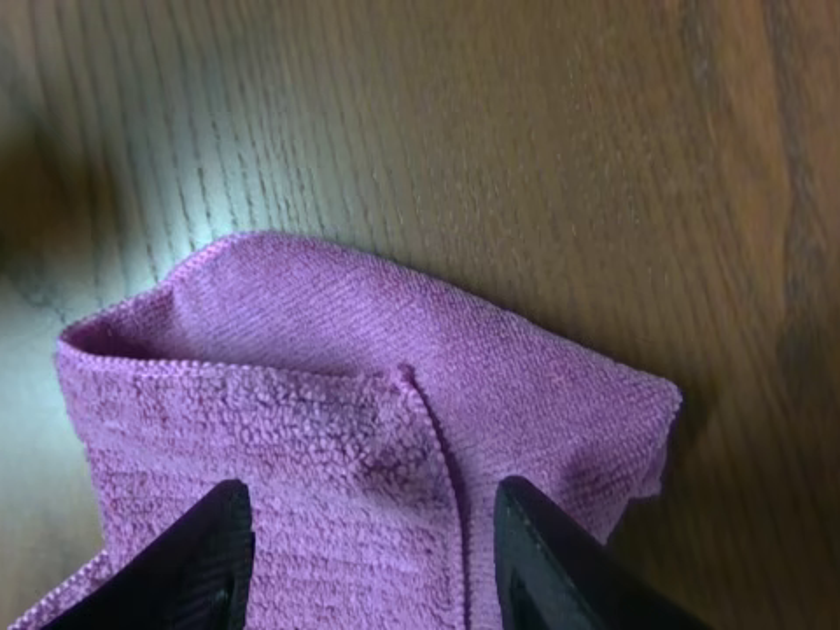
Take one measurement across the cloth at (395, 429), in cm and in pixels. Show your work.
Physical size ≈ 15.3 cm
Edge pixels: (77, 431), (666, 429)
Size in pixels = √((666 − 77)² + (431 − 429)²) = 589 px
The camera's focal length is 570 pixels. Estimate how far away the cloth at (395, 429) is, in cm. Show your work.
Depth = focal length × physical size / size in pixels = 570 × 15.3 / 589 = 14.8 cm
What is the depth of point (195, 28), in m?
0.167
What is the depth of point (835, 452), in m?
0.142
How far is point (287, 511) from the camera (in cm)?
15.5
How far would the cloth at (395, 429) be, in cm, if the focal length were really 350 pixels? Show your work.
Depth = focal length × physical size / size in pixels = 350 × 15.3 / 589 = 9.1 cm
